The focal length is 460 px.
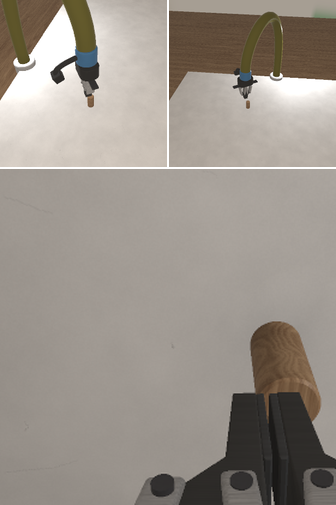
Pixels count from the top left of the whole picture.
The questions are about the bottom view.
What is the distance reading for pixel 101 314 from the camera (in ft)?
0.633

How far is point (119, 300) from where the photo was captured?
0.189m

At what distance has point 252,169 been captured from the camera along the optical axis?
161 millimetres

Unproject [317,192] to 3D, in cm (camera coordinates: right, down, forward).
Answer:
(5.4, -5.3, 16.1)

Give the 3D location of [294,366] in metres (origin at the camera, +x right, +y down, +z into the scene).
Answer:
(0.043, 0.010, 0.152)

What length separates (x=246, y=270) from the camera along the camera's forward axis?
0.582 ft

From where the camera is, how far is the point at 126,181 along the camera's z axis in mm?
168

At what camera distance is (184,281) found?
182 millimetres

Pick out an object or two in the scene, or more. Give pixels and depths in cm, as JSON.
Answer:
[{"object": "cylinder", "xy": [282, 365], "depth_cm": 15.3}]

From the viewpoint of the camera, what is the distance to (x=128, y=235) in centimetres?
17.7

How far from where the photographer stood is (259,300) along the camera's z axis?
182 millimetres
